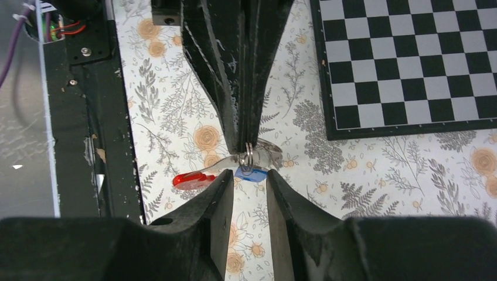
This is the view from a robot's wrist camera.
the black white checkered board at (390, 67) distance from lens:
0.39 m
